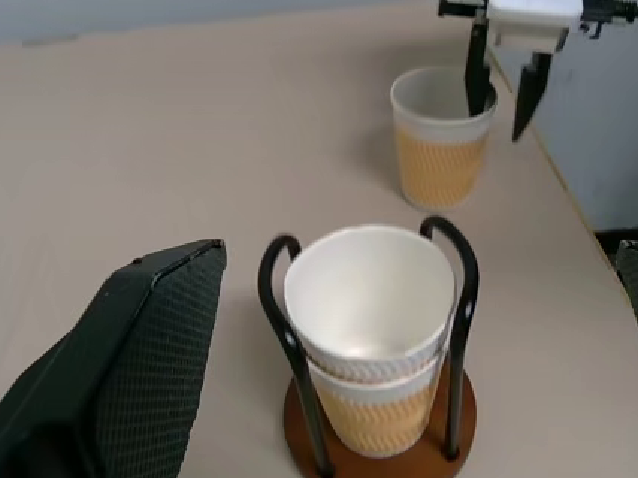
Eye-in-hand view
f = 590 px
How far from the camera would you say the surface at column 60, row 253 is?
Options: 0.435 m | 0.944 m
0.435 m
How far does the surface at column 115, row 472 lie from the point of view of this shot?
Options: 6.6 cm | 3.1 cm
6.6 cm
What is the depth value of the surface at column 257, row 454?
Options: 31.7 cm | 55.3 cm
31.7 cm
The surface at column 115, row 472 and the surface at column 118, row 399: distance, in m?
0.008 m.
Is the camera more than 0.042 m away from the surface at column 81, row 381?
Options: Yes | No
Yes
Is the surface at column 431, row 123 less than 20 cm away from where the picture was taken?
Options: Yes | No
No
